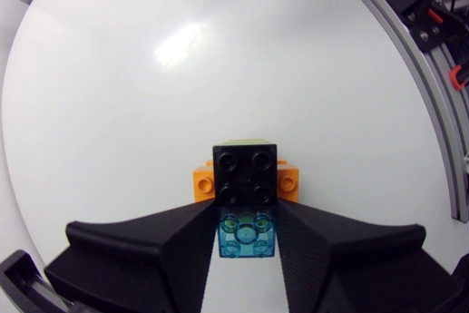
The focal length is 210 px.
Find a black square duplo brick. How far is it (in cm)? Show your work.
Location: (245, 161)
Opposite edges: (214, 174), (276, 174)
Apparent size = 276 - 214 = 62 px
Actual size: about 3.2 cm
Depth = focal length * actual size / apparent size = 210 * 3.2 / 62 = 10.8 cm
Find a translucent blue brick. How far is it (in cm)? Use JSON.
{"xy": [245, 223], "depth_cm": 10.5}
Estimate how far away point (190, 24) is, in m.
0.222
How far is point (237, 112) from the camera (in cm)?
22.1
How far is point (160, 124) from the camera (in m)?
0.228
